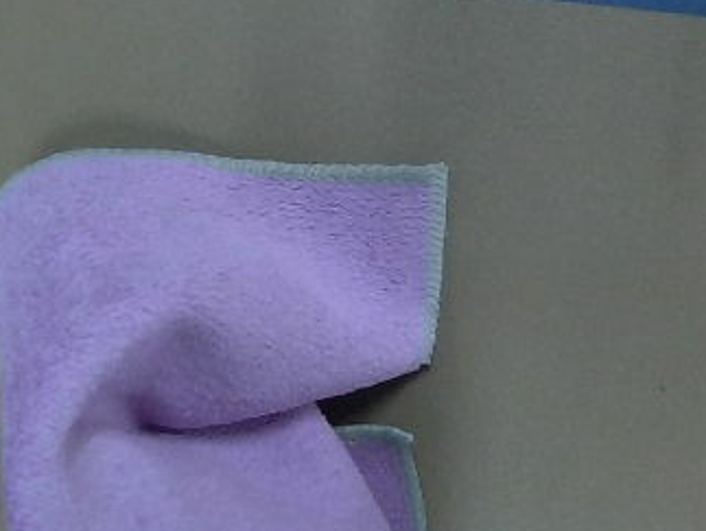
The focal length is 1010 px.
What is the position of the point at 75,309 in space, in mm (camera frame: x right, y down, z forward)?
(-63, 10, 235)

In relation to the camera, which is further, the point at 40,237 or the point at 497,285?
the point at 497,285

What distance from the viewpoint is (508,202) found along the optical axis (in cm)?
31.1

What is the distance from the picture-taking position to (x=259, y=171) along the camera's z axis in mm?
311

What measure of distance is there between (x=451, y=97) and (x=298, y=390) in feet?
0.34

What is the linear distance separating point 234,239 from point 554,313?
0.329 ft

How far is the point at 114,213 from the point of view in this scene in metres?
0.27

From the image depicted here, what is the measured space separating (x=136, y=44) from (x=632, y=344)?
181mm

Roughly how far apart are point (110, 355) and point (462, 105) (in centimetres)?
13.9

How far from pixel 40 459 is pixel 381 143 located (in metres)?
0.15

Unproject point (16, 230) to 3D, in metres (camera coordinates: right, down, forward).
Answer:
(-0.087, -0.009, 0.268)

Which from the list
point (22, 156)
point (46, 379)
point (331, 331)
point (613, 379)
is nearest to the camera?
point (46, 379)

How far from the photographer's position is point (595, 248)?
0.31 metres

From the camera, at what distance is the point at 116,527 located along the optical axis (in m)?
0.23

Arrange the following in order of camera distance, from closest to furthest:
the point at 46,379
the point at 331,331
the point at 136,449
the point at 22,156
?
1. the point at 46,379
2. the point at 136,449
3. the point at 331,331
4. the point at 22,156

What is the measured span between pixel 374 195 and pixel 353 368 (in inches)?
2.21

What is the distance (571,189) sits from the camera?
0.31 m

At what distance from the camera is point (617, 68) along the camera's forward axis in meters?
0.31

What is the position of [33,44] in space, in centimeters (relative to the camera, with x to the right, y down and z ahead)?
(-10.1, -7.0, 33.0)

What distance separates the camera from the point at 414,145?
0.32 m

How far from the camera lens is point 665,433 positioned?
11.99 inches

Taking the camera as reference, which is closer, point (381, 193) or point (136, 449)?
point (136, 449)
